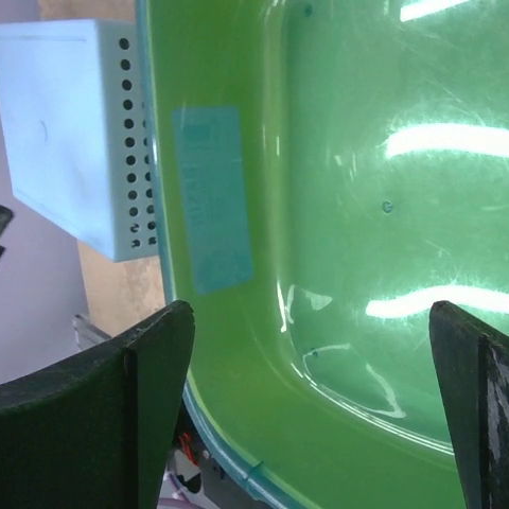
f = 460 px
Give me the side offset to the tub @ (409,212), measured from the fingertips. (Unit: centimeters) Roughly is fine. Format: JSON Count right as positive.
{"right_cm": 6}
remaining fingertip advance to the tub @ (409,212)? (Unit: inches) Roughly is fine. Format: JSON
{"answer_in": 4}
